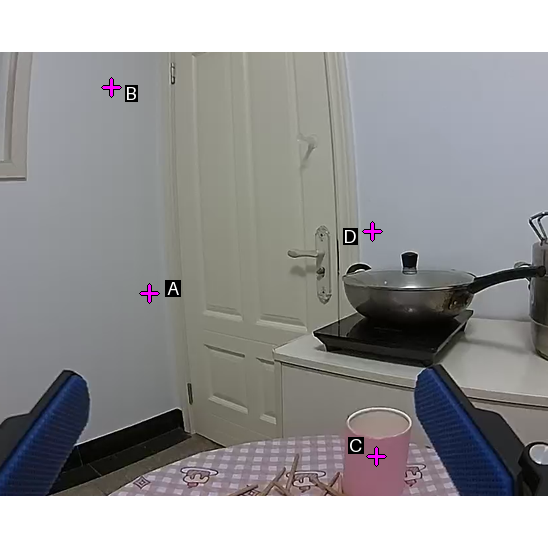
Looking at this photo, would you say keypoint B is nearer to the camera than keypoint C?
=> No
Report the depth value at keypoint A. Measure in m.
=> 1.85
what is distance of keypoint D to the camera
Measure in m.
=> 1.23
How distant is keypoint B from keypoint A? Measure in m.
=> 0.98
